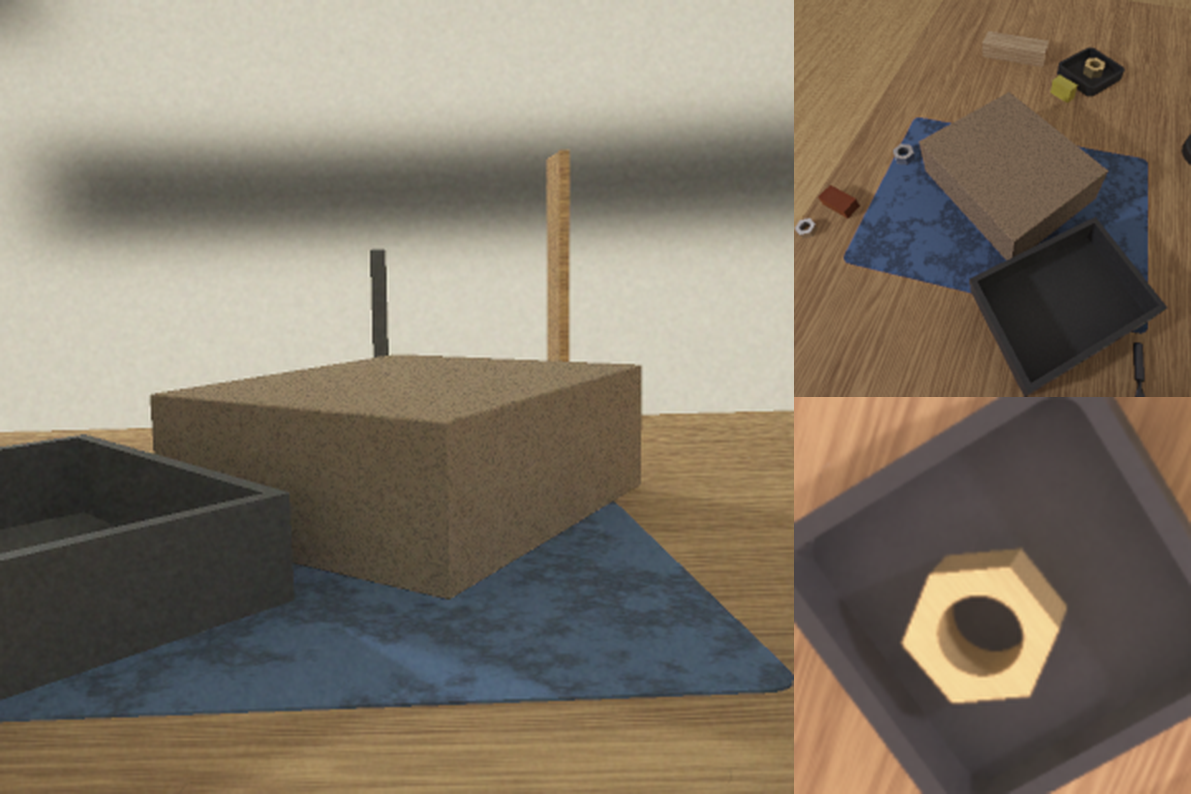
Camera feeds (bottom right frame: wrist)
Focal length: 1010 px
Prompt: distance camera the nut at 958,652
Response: Depth: 30.3 centimeters.

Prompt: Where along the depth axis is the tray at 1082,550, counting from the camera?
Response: That's 29.9 centimeters.

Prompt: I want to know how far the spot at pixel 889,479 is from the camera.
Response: Roughly 28.3 centimeters from the viewpoint.

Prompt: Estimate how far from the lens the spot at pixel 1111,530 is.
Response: It's about 29.5 centimeters away.

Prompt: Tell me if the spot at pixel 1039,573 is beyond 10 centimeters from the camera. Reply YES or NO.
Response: YES

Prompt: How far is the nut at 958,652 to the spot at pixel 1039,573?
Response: It's about 3.3 centimeters.

